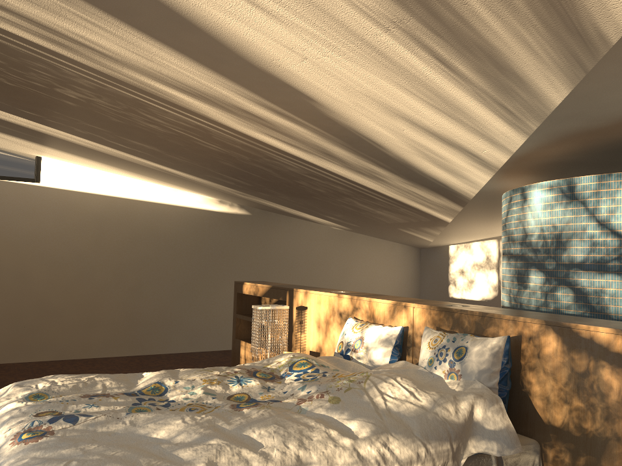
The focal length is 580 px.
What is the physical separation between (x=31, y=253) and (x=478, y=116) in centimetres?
539

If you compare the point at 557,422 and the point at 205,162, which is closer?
the point at 557,422

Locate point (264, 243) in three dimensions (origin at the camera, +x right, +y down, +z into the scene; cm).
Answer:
(-63, 14, 788)

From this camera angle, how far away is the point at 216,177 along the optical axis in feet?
20.2

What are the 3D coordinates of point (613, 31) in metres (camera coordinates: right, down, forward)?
(1.10, -0.74, 2.02)

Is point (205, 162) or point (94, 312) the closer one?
point (205, 162)

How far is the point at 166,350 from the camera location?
725cm

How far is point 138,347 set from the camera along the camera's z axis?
7.09 m

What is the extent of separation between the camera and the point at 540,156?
367 centimetres

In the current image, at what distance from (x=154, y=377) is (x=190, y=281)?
180 inches

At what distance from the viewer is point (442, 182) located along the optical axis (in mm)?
4679

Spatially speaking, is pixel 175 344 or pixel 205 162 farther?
pixel 175 344

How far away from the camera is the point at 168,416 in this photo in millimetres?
2182

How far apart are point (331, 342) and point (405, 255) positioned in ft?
16.9

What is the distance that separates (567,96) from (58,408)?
2.59m

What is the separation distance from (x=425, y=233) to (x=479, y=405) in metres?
5.27

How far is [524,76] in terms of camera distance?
2508mm

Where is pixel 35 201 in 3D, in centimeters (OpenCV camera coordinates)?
(-306, -35, 663)

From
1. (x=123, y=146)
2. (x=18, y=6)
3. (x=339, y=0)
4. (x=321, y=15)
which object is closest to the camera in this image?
(x=339, y=0)

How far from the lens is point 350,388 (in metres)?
2.44

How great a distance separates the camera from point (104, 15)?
2.71 metres

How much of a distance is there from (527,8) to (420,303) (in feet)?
5.84

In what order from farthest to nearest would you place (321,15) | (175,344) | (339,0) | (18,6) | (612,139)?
(175,344), (612,139), (18,6), (321,15), (339,0)
